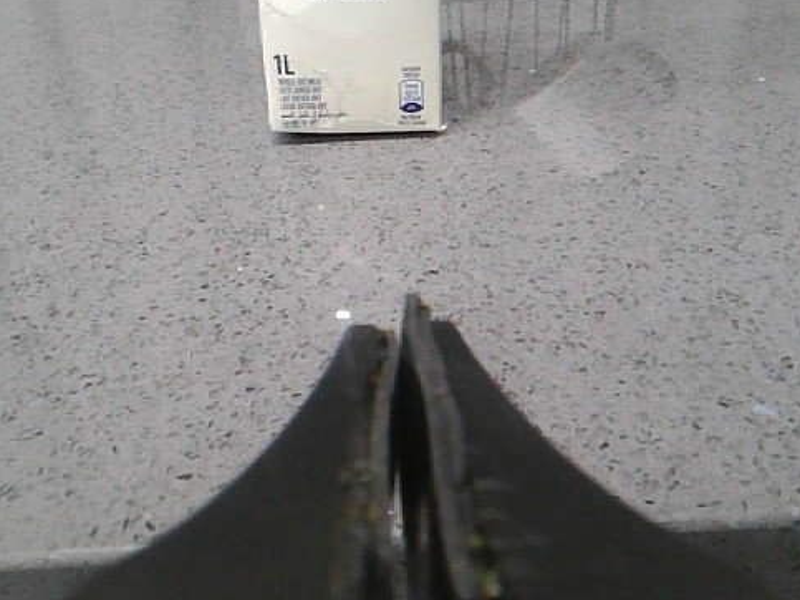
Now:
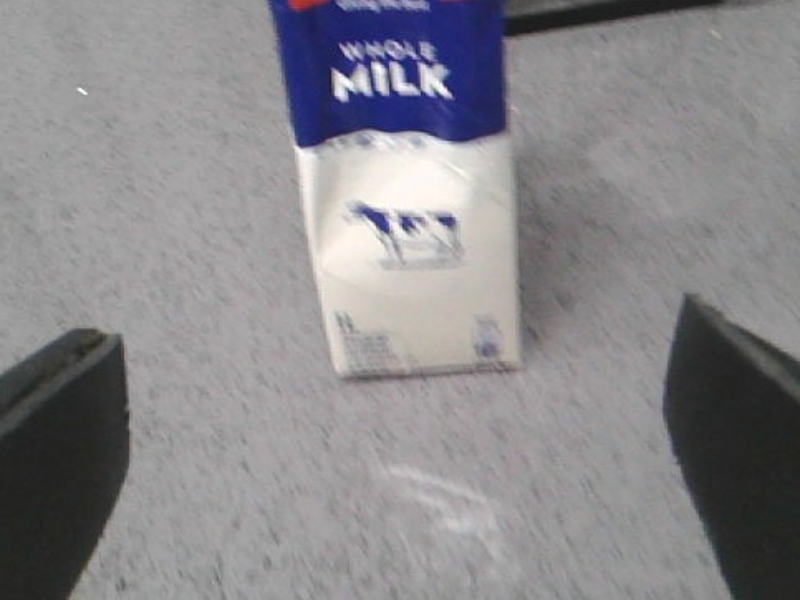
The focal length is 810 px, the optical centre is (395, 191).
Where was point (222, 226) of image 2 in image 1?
[179, 70]
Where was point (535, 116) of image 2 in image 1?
[475, 19]
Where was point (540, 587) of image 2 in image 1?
[441, 238]
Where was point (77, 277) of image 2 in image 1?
[35, 95]
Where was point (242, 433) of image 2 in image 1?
[178, 169]
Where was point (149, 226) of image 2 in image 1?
[110, 70]
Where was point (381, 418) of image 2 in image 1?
[309, 160]
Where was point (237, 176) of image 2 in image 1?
[197, 47]
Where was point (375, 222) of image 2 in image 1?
out of view
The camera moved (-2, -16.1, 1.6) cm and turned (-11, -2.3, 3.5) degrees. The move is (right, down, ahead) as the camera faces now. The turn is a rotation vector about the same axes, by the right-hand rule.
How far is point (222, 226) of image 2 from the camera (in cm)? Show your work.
Match in image 1: (179, 70)
Lens distortion: small
Without the rotation = (179, 70) rotated by (11, 2.3, -3.5) degrees = (192, -80)
Shift in y = -80 − 226 = -306 px
Pixels from centre = -80 − 191 = -271 px
Depth = (focal length × move down − pixels from centre × move ahead) ÷ shift = (810 × (-16.1) − (-271) × 1.6) ÷ (-306) = (-13041 − (-433.6)) ÷ (-306) = -12607.4 ÷ (-306) = 41.2 cm
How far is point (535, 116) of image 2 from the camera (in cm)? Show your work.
Match in image 1: (475, 19)
Lens distortion: small
Without the rotation = (475, 19) rotated by (11, 2.3, -3.5) degrees = (498, -160)
Shift in y = -160 − 116 = -276 px
Pixels from centre = -160 − 191 = -351 px
Depth = (focal length × move down − pixels from centre × move ahead) ÷ shift = (810 × (-16.1) − (-351) × 1.6) ÷ (-276) = (-13041 − (-561.6)) ÷ (-276) = -12479.4 ÷ (-276) = 45.2 cm
